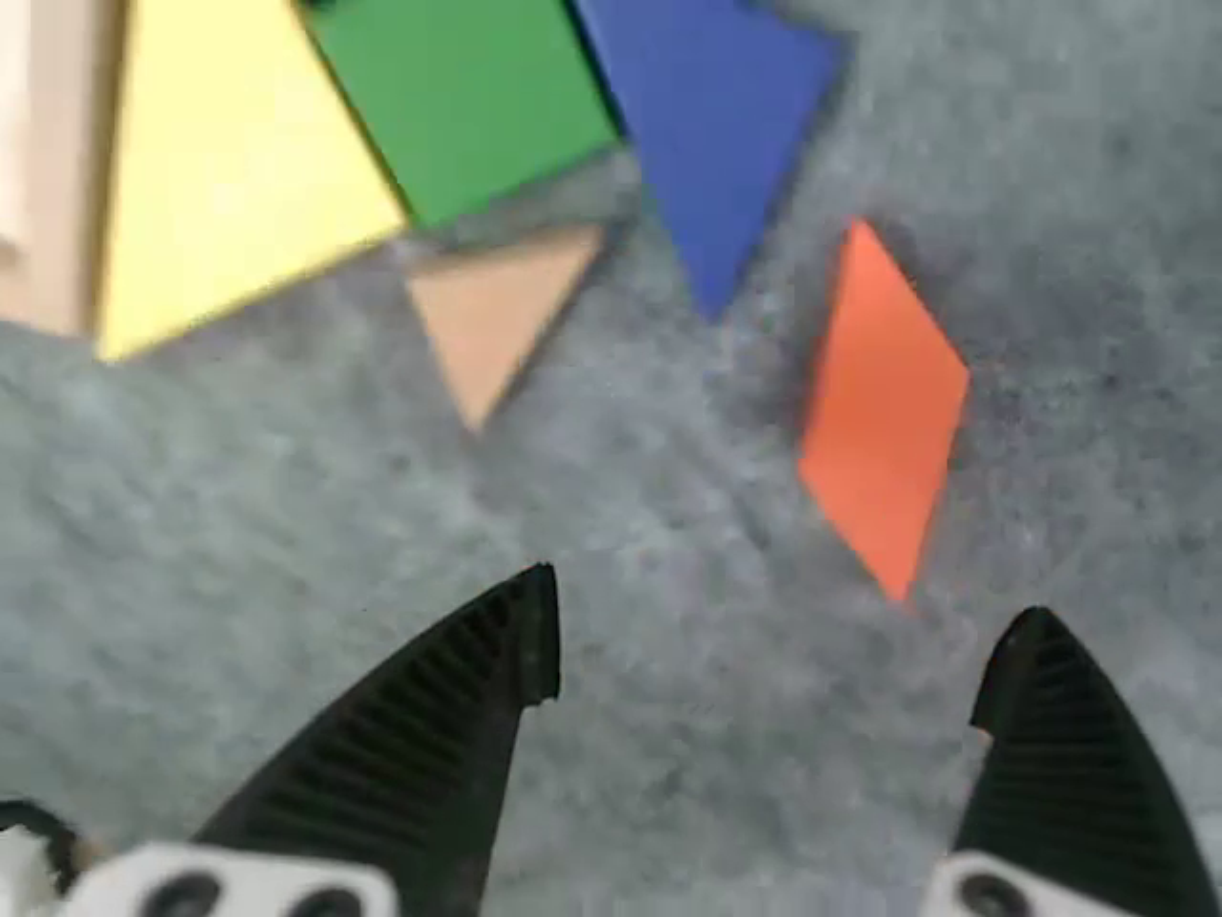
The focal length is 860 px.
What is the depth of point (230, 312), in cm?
16.6
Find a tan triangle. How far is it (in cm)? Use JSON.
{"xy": [493, 316], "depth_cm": 15.6}
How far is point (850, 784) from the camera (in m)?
0.219
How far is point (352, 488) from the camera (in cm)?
18.4
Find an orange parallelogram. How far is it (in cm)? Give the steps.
Location: (884, 405)
Endpoints: (811, 395), (958, 428)
Span in pixels = sqrt((958 - 811)^2 + (428 - 395)^2) = 151 px
Real span: about 2.7 cm
Distance from the camera = focal length * real span / span in pixels = 860 * 2.7 / 151 = 15.4 cm
